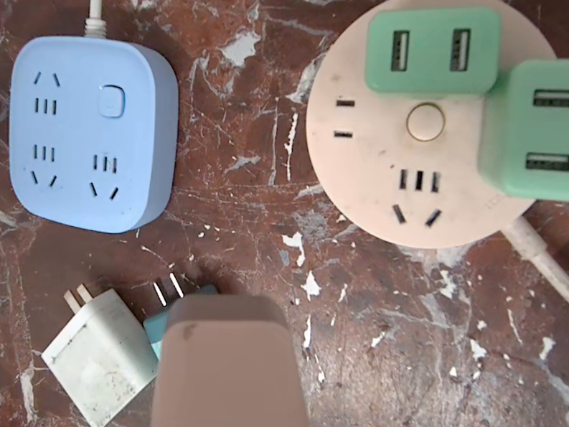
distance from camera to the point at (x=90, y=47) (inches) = 9.6
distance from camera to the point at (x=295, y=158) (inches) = 10.1
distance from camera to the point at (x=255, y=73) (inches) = 10.0
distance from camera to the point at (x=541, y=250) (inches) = 8.6
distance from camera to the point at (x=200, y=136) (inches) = 10.5
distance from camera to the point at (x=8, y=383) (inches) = 13.3
